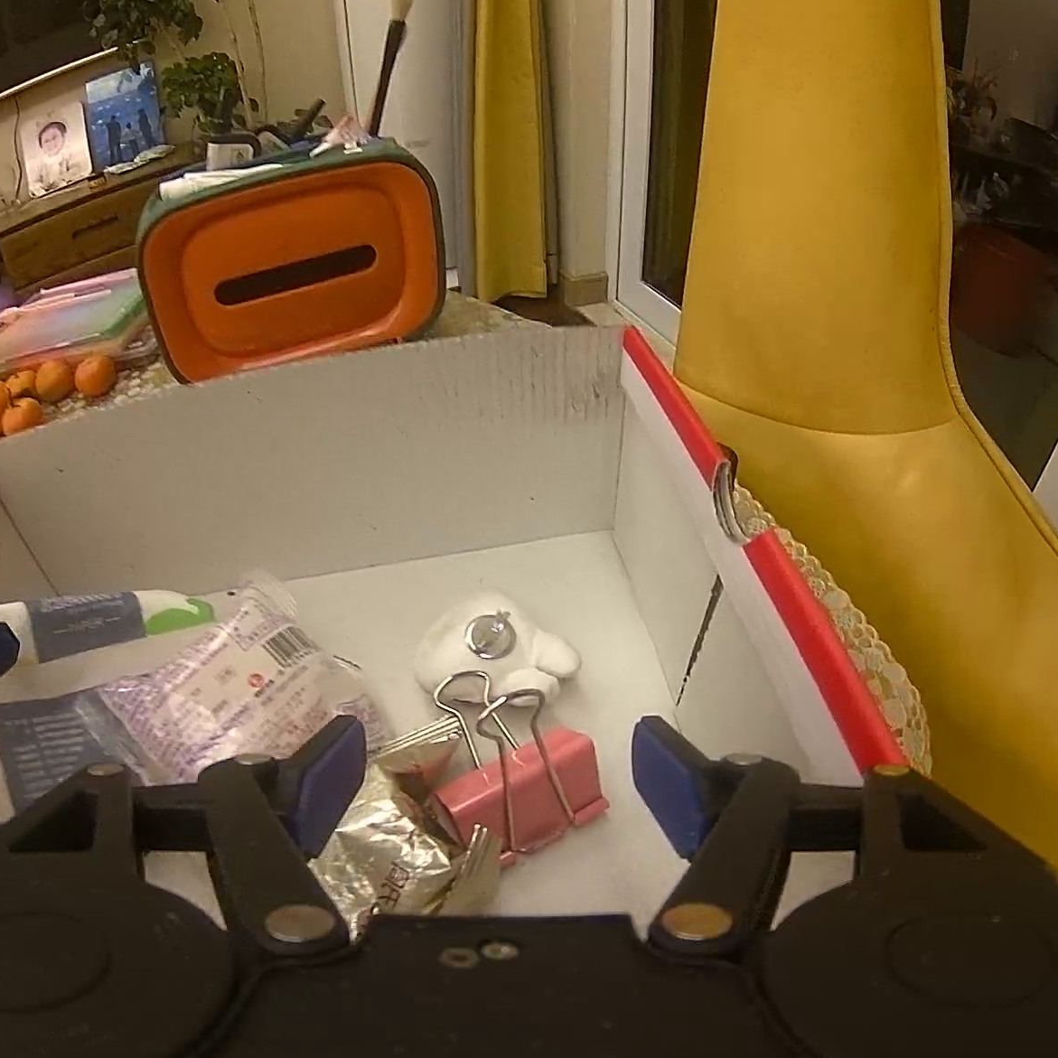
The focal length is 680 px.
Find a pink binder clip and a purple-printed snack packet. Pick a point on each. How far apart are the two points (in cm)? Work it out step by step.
Pink binder clip: pixel (526, 791), depth: about 19.8 cm
Purple-printed snack packet: pixel (246, 688), depth: about 19.3 cm
Difference in the image plane: about 9.1 cm
Depth difference = 19.8 - 19.3 = 0.5 cm
Total distance = sqrt(difference in the image plane^2 + depth difference^2) = sqrt(9.1^2 + 0.5^2) = 9.1 cm
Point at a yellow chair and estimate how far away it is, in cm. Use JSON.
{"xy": [878, 407], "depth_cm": 31.8}
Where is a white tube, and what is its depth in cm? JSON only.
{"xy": [110, 620], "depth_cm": 20.8}
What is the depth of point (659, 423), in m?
0.216
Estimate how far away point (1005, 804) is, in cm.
31.1
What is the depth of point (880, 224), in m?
0.271
